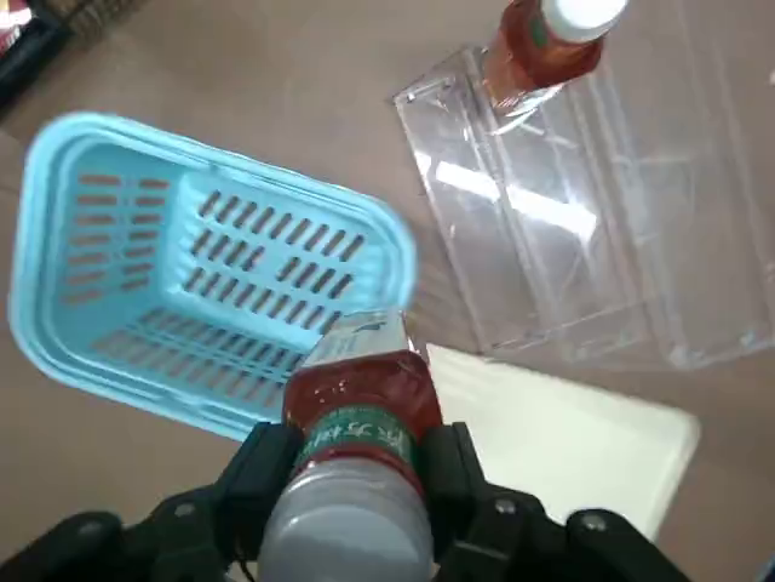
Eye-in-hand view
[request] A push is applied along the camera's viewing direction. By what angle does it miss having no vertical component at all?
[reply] about 78 degrees
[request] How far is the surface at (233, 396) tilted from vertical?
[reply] about 7 degrees
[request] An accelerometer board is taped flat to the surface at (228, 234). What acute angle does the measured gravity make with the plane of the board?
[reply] about 89 degrees
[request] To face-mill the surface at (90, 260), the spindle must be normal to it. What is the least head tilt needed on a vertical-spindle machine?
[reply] about 85 degrees
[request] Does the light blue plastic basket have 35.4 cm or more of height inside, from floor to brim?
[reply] no
